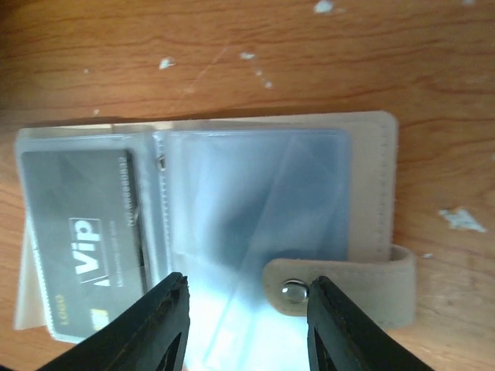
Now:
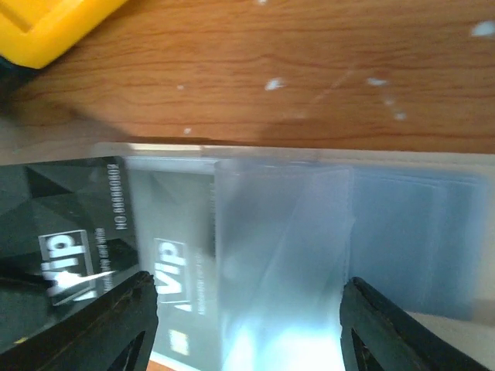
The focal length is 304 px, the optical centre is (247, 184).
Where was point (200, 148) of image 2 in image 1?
[110, 126]
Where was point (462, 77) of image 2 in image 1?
[311, 48]
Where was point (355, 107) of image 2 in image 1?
[233, 79]
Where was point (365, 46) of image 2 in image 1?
[235, 25]
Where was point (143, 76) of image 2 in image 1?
[52, 62]
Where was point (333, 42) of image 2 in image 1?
[210, 22]
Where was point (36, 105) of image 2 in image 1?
out of view
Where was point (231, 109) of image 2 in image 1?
[132, 88]
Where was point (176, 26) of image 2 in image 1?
[77, 13]
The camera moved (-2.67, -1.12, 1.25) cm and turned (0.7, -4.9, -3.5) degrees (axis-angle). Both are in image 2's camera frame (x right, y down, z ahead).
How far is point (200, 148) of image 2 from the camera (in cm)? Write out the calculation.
In image 1: (110, 126)
Lens distortion: small
With the camera's turn undone = (110, 126) rotated by (-0.7, 4.9, 3.5) degrees = (144, 125)
Disparity in x = 144 - 200 = -56 px
Pixels from centre = 144 - 247 = -103 px
Depth = (focal length * move right - pixels from centre * move ahead) / disparity = (304 * (-2.67) - (-103) * 1.25) / (-56) = (-811.68 - (-128.75)) / (-56) = -682.93 / (-56) = 12.2 cm
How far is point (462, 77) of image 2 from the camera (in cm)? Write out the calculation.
In image 1: (311, 48)
Lens distortion: small
With the camera's turn undone = (311, 48) rotated by (-0.7, 4.9, 3.5) degrees = (347, 54)
Disparity in x = 347 - 462 = -115 px
Pixels from centre = 347 - 247 = 100 px
Depth = (focal length * move right - pixels from centre * move ahead) / disparity = (304 * (-2.67) - 100 * 1.25) / (-115) = (-811.68 - 125) / (-115) = -936.68 / (-115) = 8.1 cm
